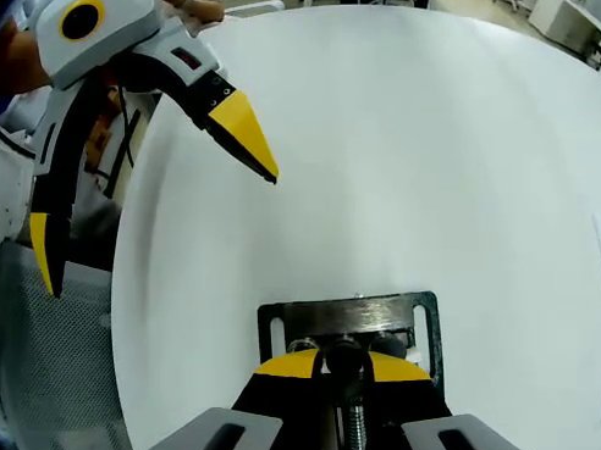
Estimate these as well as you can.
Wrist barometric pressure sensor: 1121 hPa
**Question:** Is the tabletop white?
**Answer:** Yes, the tabletop is white.

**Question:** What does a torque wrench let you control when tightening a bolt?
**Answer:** The amount of torque applied

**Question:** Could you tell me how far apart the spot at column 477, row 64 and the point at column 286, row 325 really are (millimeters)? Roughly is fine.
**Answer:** roughly 415 mm

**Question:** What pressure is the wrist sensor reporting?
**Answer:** 1121 hPa

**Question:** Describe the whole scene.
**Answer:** A gripper with black and yellow fingers reaches down to a dark metal frame-like object on a white table. A second gripper, also with black and yellow fingers, is open at the upper left. A grey mesh surface can be seen beyond the table's left edge.

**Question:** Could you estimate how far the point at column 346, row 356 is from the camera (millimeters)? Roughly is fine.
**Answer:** roughly 117 mm

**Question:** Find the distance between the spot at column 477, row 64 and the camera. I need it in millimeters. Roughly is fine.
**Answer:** roughly 262 mm

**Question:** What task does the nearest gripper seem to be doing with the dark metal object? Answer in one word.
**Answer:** Grasping

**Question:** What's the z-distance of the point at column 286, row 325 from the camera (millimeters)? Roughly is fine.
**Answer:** roughly 149 mm

